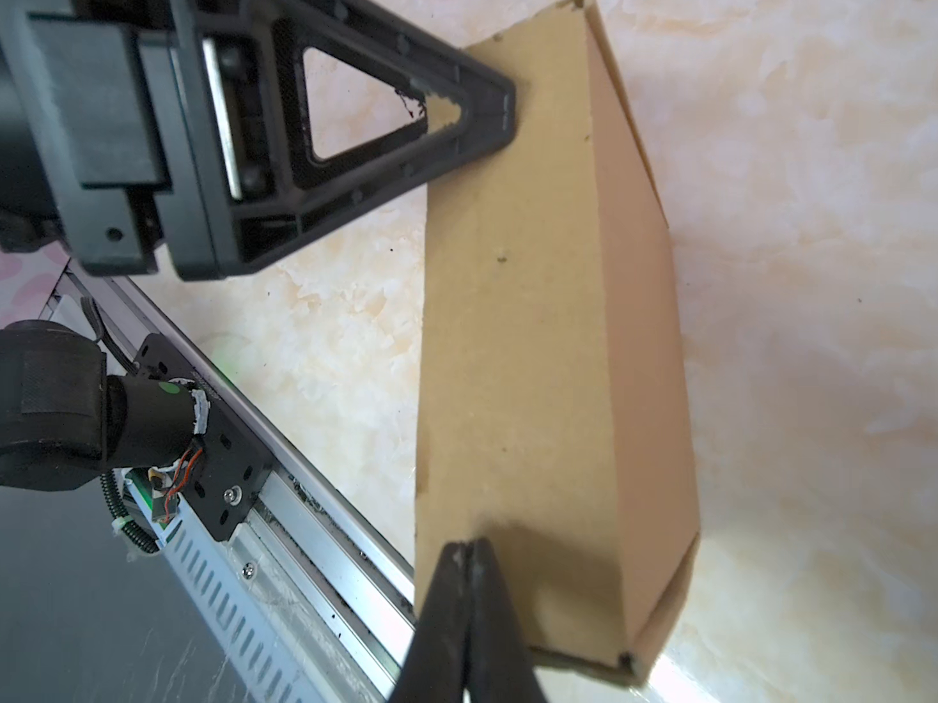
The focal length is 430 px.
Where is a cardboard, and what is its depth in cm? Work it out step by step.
Location: (554, 461)
Opposite edges: (557, 4), (557, 663)
Size in pixels = 663 − 4 = 659 px
Physical size ≈ 15.2 cm
Distance = focal length × physical size ÷ size in pixels = 430 × 15.2 ÷ 659 = 9.9 cm
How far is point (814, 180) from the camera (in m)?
0.22
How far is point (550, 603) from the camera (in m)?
0.09
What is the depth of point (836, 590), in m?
0.18
